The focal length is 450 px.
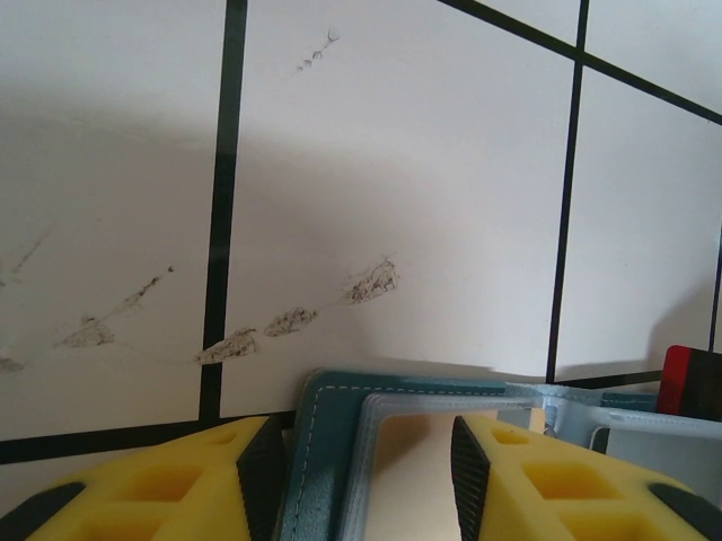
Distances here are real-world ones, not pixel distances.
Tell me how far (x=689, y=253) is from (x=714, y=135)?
47 mm

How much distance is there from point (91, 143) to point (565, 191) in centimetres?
12.1

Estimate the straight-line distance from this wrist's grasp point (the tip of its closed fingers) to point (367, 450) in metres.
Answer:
0.005

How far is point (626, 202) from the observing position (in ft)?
0.484

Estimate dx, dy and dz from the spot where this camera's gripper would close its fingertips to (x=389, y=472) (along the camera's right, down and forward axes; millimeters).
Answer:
(6, 11, 7)

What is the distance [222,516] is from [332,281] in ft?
0.163

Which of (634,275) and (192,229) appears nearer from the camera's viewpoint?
(192,229)

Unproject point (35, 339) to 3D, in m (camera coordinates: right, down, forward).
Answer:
(-0.053, 0.011, 0.072)

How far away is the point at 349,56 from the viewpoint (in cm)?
9.5

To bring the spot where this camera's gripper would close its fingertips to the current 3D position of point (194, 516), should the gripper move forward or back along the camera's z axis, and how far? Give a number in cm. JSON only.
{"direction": "back", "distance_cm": 3.8}

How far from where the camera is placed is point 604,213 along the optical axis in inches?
5.59

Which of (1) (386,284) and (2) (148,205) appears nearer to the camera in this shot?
(2) (148,205)

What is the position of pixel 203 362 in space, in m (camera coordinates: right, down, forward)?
(-0.030, 0.017, 0.085)

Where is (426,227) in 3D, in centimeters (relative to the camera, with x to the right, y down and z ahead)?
(1.7, -1.1, 10.8)

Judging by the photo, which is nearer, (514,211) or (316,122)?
(316,122)

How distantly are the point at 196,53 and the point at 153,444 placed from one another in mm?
72

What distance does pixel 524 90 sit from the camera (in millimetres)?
121

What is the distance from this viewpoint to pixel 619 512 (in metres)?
0.057

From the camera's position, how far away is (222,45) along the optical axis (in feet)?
0.272

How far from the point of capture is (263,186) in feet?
0.291

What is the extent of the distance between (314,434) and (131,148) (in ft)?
0.213

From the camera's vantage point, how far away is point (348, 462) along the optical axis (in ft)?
0.317

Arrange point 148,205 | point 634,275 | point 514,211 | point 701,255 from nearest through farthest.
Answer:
point 148,205 → point 514,211 → point 634,275 → point 701,255

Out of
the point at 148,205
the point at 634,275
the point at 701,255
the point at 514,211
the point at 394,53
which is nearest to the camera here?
the point at 148,205

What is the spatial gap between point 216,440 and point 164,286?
0.029 metres

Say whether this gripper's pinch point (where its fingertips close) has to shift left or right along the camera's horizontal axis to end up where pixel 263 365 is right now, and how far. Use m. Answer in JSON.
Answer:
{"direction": "left", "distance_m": 0.021}

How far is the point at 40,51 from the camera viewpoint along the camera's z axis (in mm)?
70
